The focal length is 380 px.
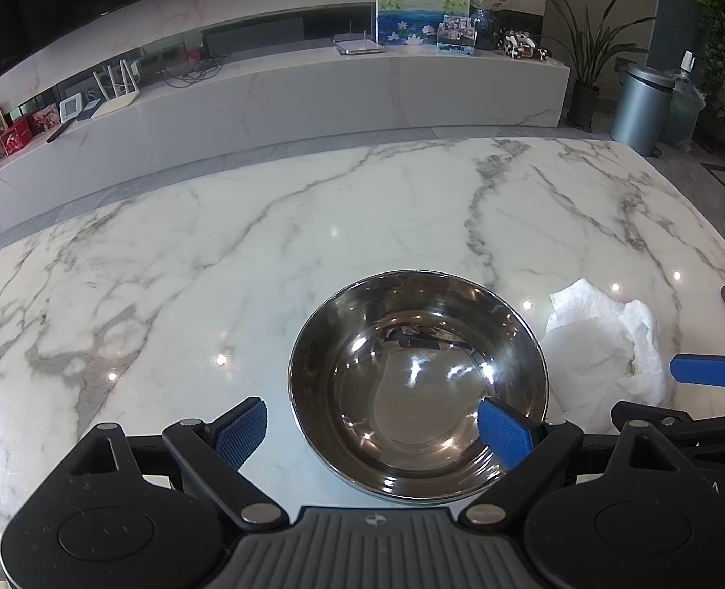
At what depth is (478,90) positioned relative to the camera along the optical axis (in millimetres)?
1291

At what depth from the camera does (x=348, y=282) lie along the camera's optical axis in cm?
31.6

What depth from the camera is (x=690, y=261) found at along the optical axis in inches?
12.78

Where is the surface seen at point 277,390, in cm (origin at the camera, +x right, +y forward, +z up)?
(-5.9, 25.2, -6.5)

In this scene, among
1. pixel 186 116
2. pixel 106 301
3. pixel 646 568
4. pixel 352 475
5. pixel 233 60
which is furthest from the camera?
pixel 233 60

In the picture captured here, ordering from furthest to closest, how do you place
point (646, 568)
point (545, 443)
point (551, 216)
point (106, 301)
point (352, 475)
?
point (551, 216) → point (106, 301) → point (352, 475) → point (545, 443) → point (646, 568)

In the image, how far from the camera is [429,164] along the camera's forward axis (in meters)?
0.44

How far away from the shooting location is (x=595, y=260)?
1.069 ft

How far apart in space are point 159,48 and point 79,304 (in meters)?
1.38

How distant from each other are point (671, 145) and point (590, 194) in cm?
184.9

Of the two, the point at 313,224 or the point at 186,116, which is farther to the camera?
the point at 186,116

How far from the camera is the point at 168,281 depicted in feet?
1.07

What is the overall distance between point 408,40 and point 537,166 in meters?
1.21

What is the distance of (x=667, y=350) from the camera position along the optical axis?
0.829ft

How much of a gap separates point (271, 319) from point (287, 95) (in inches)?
46.41

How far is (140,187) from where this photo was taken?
4.069 ft

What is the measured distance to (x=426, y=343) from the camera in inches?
8.09

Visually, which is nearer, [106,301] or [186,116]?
[106,301]

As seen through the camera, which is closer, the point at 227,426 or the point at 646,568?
the point at 646,568

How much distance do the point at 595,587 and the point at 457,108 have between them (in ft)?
5.11

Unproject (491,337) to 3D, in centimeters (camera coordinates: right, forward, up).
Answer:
(7.0, 19.9, -2.3)

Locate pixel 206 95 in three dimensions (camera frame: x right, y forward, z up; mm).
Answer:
(-548, 1129, 700)

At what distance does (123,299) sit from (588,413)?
0.40 metres
